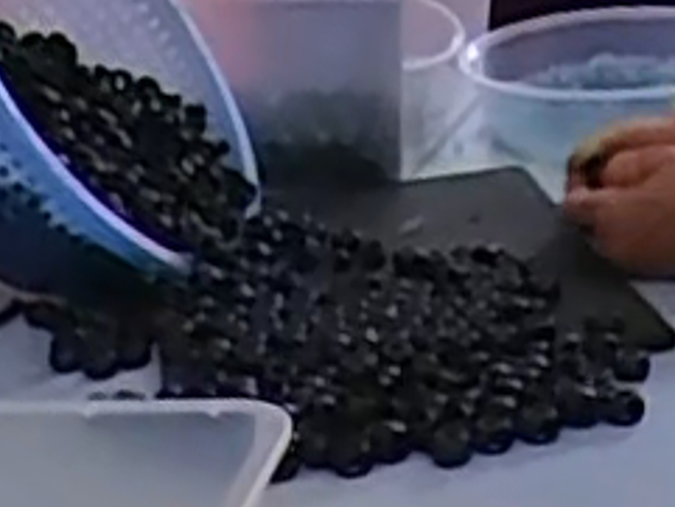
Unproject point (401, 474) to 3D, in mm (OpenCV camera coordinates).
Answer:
(27, 93, 678)

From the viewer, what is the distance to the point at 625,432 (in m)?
0.696

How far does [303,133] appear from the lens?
1167 mm

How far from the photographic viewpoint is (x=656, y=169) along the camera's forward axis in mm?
872

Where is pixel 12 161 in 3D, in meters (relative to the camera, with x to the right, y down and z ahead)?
(-0.164, -0.046, 0.837)

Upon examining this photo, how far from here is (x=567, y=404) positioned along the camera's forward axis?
0.710 m

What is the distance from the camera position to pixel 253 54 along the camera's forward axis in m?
1.187

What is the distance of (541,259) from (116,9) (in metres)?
0.360

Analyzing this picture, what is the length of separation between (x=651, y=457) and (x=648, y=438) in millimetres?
16

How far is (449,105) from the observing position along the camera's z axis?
1.258 metres

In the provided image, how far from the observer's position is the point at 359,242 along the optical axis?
0.974m

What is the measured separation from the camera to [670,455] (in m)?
0.677

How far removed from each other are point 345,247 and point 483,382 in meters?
0.253

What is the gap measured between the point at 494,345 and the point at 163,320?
0.191 meters

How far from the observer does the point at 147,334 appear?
882mm

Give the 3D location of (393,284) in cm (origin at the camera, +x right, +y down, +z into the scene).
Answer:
(3.1, 1.7, 88.8)

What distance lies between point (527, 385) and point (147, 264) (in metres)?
0.248

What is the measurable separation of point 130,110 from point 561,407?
460 mm
